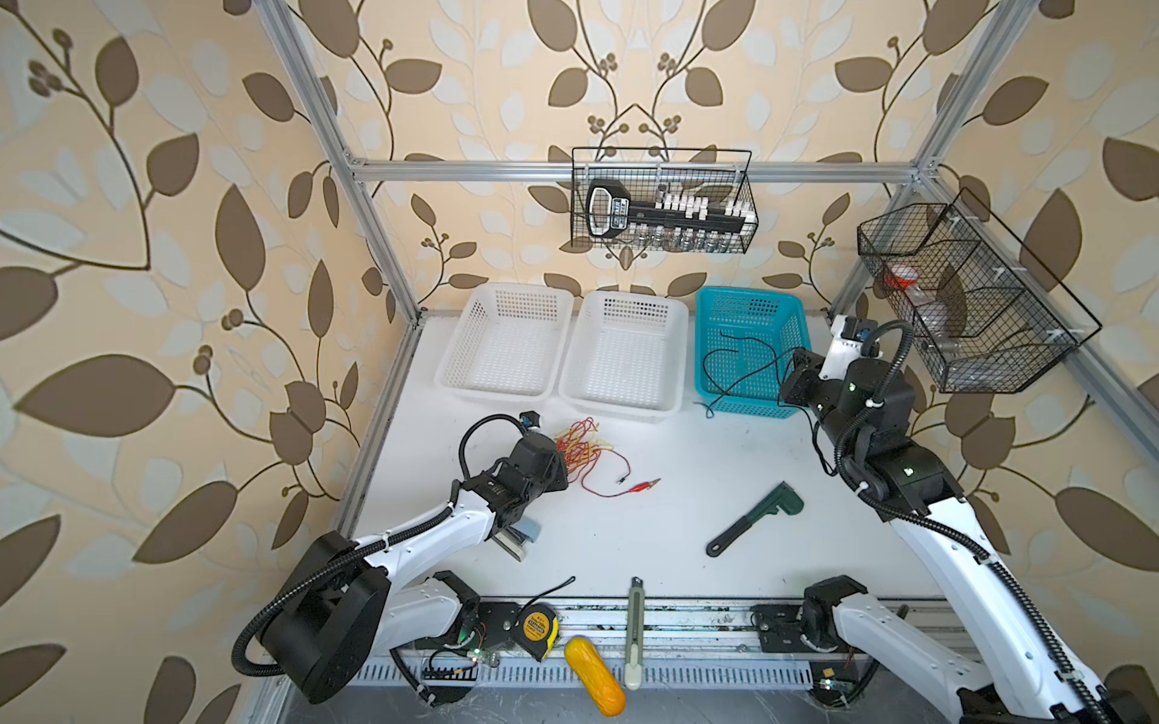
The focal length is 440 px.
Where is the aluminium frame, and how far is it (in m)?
(966, 220), 0.791 m
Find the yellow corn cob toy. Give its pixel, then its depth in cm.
(593, 672), 68.1 cm
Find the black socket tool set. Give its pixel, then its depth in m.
(611, 211), 0.855 m
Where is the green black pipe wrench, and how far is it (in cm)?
(784, 496), 88.4 cm
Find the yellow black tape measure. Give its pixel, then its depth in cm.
(536, 627), 72.4 cm
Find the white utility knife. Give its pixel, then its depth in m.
(635, 594), 0.779 m
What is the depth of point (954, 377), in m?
0.66
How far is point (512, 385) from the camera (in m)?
1.08
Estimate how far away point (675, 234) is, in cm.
88.4
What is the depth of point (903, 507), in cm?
46.1
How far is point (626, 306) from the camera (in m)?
1.14
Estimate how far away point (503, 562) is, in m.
0.83
